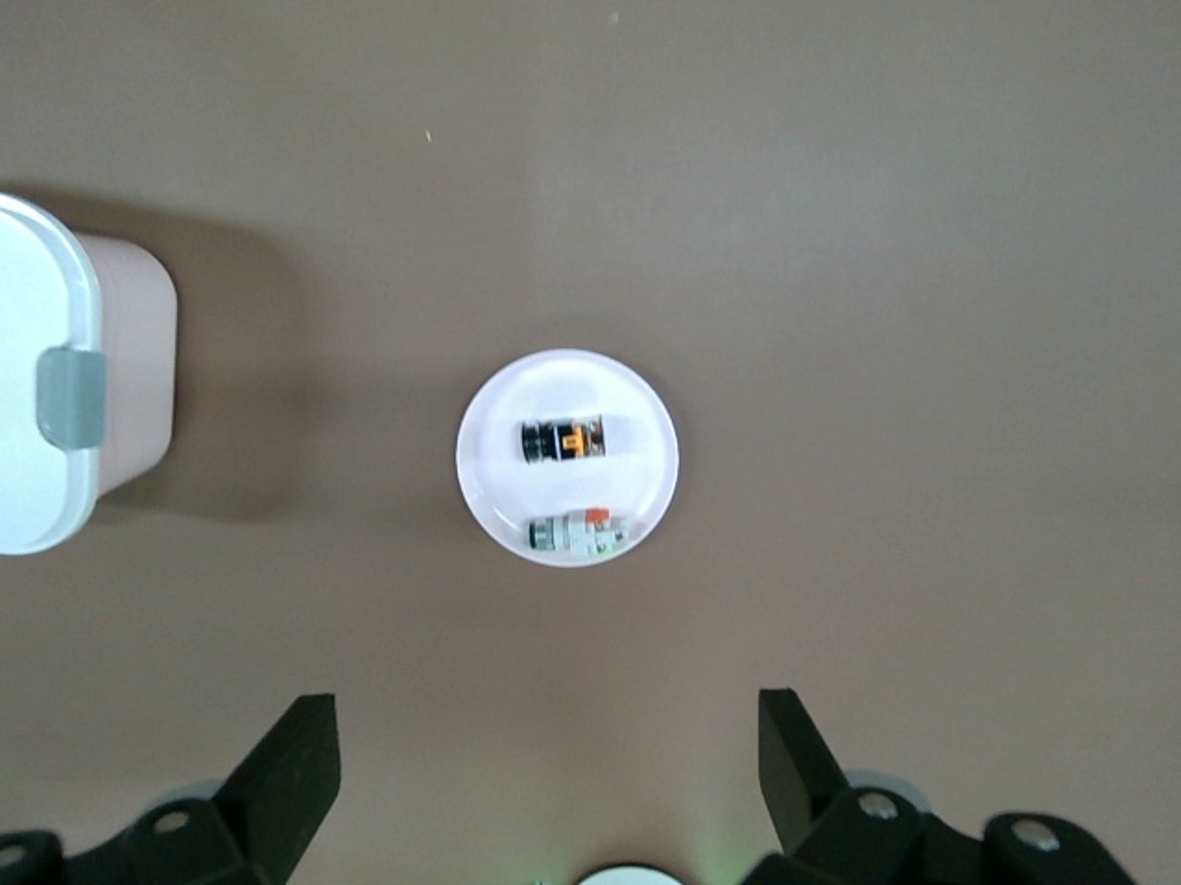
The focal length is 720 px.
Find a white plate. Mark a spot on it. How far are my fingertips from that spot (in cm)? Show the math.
Where the fingertips would meet: at (547, 704), depth ≈ 16.4 cm
White plate: at (482, 482), depth ≈ 60.8 cm
Forward = object depth - fingertip depth = 60.8 - 16.4 = 44.4 cm
Right of the fingertips ≈ -8.4 cm
Down from the fingertips ≈ -2.8 cm
Total distance = √(forward² + right² + down²) = √(44.4² + (-8.4)² + (-2.8)²) = 45.3 cm
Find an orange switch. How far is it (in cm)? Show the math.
Location: (569, 441)
Opposite edges: (523, 443), (602, 437)
Size in the image = √((602 - 523)² + (443 - 437)²) = 79 px
Physical size ≈ 6.6 cm
Depth = focal length × physical size / size in the image = 720 × 6.6 / 79 = 60.2 cm
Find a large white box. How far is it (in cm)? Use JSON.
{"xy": [35, 500], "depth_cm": 46.5}
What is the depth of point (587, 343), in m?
0.59
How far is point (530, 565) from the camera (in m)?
0.63
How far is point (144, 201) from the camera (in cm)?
57.5
